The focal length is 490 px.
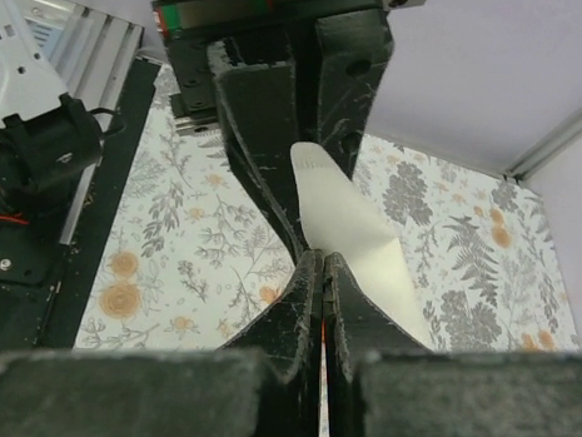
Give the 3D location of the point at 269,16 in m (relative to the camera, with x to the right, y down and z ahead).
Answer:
(-0.005, -0.053, 0.129)

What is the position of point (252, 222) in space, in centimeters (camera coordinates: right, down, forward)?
(-4.8, 0.4, 63.0)

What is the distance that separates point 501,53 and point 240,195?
45.5cm

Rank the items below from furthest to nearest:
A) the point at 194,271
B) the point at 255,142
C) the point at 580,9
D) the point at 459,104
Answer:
the point at 459,104
the point at 580,9
the point at 194,271
the point at 255,142

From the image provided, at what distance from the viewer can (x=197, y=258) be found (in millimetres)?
578

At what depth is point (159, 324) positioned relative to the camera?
1.727ft

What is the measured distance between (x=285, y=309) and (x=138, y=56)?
71.1 cm

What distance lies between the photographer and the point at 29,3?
667mm

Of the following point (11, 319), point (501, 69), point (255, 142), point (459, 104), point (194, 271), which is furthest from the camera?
point (459, 104)

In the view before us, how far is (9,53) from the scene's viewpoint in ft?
1.296

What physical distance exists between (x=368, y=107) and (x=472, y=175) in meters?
0.753

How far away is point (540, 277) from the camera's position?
78.2cm

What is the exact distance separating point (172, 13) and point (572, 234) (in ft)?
2.797

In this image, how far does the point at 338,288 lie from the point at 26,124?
0.395 m

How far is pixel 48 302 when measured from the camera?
1.634ft

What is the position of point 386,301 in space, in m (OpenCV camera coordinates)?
(0.031, 0.026, 0.155)

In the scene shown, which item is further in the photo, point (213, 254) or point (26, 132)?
point (213, 254)

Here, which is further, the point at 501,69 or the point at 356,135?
the point at 501,69

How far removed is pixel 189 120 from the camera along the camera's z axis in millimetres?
209

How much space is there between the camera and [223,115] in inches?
6.70

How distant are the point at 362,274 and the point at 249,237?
0.469m

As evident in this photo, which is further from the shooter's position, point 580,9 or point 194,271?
point 580,9

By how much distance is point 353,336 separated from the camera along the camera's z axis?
8.5 centimetres
